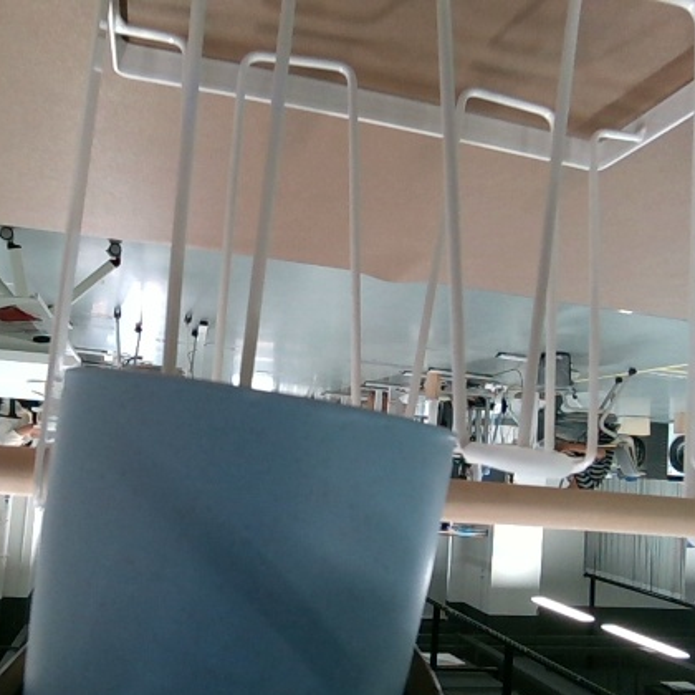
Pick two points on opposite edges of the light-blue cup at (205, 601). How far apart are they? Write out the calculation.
True size ≈ 7.9 cm
Edges: (37, 575), (416, 634)
Size in pixels = sqrt((416 - 37)^2 + (634 - 575)^2) = 384 px
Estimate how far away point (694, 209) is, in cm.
21.1
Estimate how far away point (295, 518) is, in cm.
11.0
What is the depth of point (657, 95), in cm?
25.5
